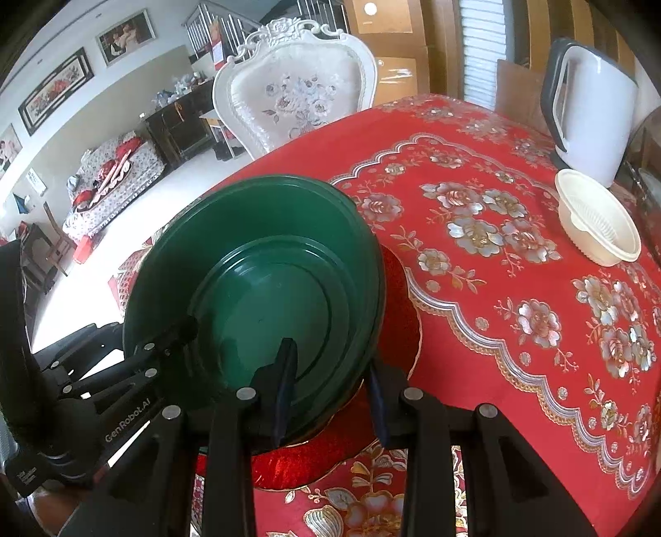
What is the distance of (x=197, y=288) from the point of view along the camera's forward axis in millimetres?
191

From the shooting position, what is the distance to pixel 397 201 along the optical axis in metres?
0.260

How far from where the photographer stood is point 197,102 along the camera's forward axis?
216.4cm

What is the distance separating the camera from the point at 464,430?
6.2 centimetres

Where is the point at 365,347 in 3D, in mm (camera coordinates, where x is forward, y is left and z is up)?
(97, -15, -26)

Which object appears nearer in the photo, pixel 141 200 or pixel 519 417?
pixel 519 417

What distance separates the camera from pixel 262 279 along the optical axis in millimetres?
190

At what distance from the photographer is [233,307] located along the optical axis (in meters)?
0.187

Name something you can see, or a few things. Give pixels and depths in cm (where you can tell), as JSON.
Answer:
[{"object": "white kettle", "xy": [587, 103]}, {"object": "red floral tablecloth", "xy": [496, 289], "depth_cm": 18.0}, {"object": "red plate", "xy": [397, 298]}, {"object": "cream bowl", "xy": [595, 219]}]

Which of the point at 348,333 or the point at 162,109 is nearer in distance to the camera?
the point at 348,333

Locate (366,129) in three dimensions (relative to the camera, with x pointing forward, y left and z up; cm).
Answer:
(38.9, -6.9, 26.7)

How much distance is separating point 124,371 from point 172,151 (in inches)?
127.99

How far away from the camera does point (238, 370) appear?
16.3 centimetres

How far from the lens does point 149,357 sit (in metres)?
0.110

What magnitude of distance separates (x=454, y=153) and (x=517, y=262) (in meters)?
0.206

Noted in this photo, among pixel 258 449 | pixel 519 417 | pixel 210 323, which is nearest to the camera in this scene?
pixel 258 449

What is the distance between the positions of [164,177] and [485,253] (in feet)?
10.903

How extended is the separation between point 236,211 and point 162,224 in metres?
2.132
